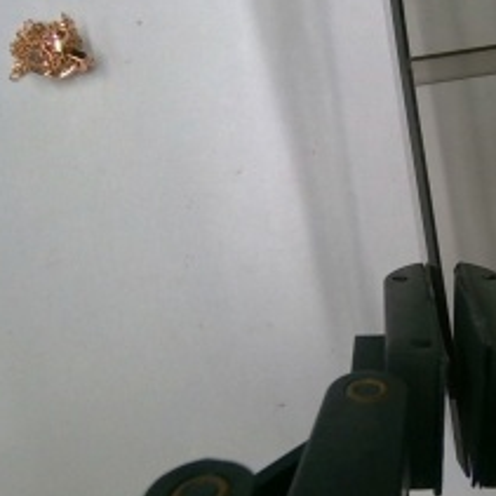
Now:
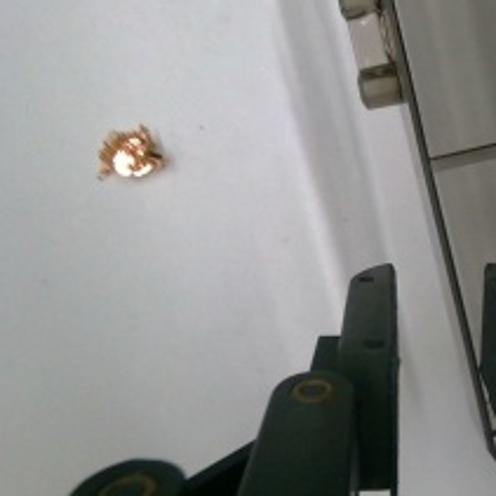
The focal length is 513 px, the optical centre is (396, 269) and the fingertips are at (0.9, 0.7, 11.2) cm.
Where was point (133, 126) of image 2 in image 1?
[53, 15]
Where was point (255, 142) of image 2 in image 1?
[205, 46]
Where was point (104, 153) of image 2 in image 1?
[17, 48]
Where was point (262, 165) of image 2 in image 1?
[212, 76]
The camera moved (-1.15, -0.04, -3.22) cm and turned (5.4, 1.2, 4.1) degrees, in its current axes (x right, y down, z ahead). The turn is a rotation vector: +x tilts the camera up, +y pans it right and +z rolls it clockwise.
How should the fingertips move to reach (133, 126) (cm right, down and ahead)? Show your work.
In image 1: (53, 15)
Lens distortion: small
With the camera's turn undone = (53, 15) rotated by (-5.4, -1.2, -4.1) degrees = (36, 94)
Disparity in x = 36 - 133 = -97 px
Pixels from centre = 36 - 396 = -360 px
Depth = (focal length * move right - pixels from centre * move ahead) / disparity = (513 * (-1.15) - (-360) * (-3.22)) / (-97) = (-589.95 - 1159.2) / (-97) = -1749.15 / (-97) = 18.0 cm
Right of the camera = (x - centre x) * depth / focal length = (133 - 396) * 18.0 / 513 = -9.2 cm
Down from the camera = (y - centre y) * depth / focal length = (126 - 269) * 18.0 / 513 = -5.0 cm
Offset = (right, down, depth) - fingertips = (-9.2, -5.0, 18.0) - (0.9, 0.7, 11.2) = (-10.1, -5.7, 6.8) cm
If I closed now, would that point be between the fingertips? no
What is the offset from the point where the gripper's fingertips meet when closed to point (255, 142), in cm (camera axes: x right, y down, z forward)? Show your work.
In image 1: (205, 46)
Lens distortion: small
With the camera's turn undone = (205, 46) rotated by (-5.4, -1.2, -4.1) degrees = (186, 114)
Disparity in x = 186 - 255 = -69 px
Pixels from centre = 186 - 396 = -210 px
Depth = (focal length * move right - pixels from centre * move ahead) / disparity = (513 * (-1.15) - (-210) * (-3.22)) / (-69) = (-589.95 - 676.2) / (-69) = -1266.15 / (-69) = 18.4 cm
Right of the camera = (x - centre x) * depth / focal length = (255 - 396) * 18.4 / 513 = -5.1 cm
Down from the camera = (y - centre y) * depth / focal length = (142 - 269) * 18.4 / 513 = -4.6 cm
Offset = (right, down, depth) - fingertips = (-5.1, -4.6, 18.4) - (0.9, 0.7, 11.2) = (-6.0, -5.3, 7.2) cm
If I closed now, would that point be between the fingertips? no
